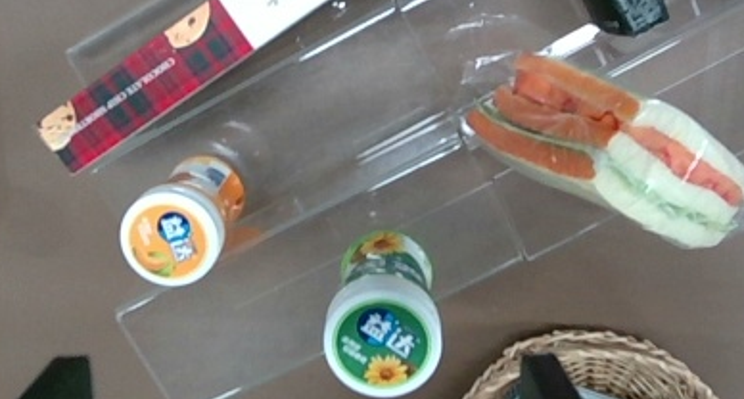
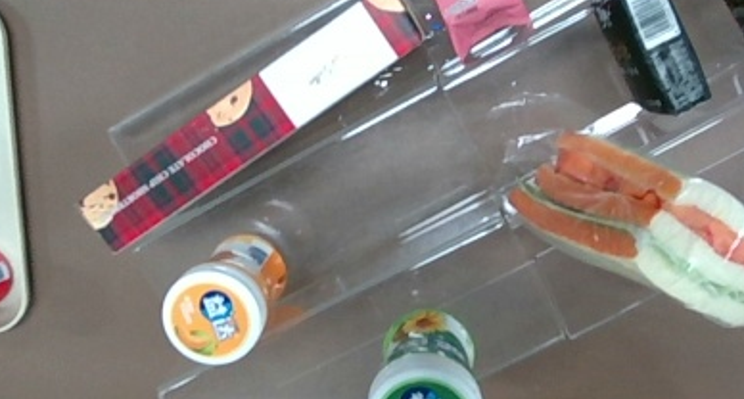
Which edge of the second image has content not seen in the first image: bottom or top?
top
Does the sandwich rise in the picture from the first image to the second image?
no
